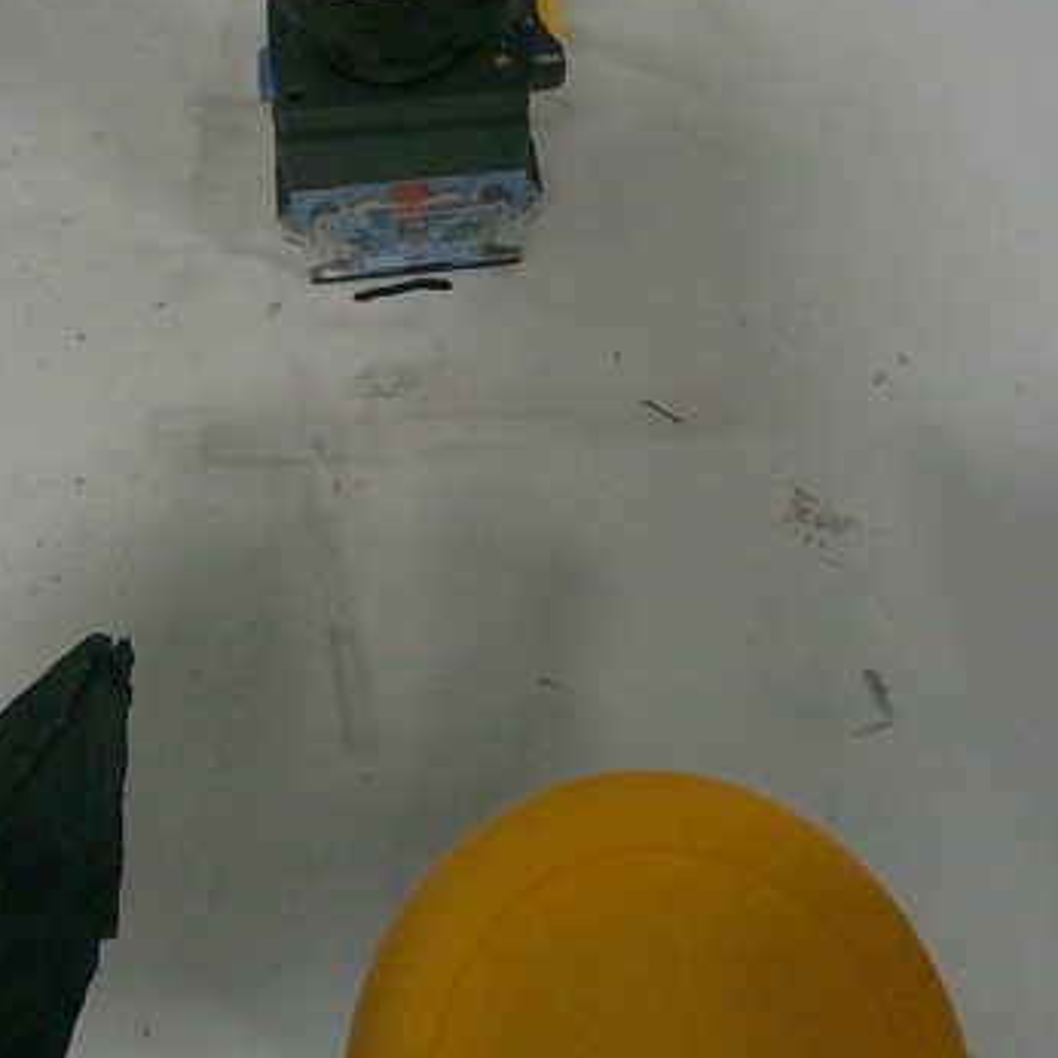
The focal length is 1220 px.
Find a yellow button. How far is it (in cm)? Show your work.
Location: (655, 931)
Edges: (389, 928), (912, 928)
Size in the image = 912 - 389 = 523 px
Real size ≈ 3.3 cm
Distance = focal length * real size / size in the image = 1220 * 3.3 / 523 = 7.7 cm
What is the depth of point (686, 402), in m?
0.175
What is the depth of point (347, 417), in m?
0.173
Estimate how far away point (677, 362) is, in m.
0.178
